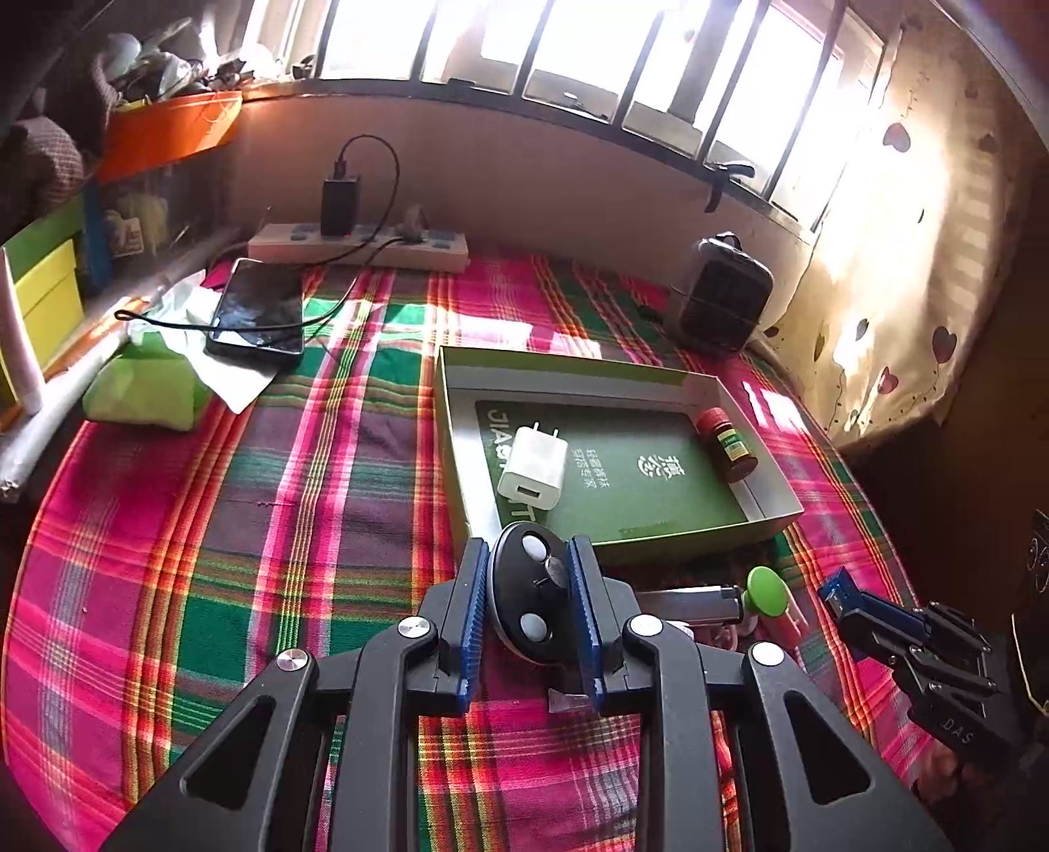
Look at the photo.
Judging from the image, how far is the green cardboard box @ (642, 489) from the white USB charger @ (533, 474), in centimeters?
8.9 cm

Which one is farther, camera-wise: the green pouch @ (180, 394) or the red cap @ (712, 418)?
the red cap

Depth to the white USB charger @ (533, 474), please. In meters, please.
0.215 m

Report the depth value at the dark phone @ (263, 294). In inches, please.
10.7 in

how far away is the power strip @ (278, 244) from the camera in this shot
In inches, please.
13.4 in

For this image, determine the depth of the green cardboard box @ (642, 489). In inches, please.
10.3 in

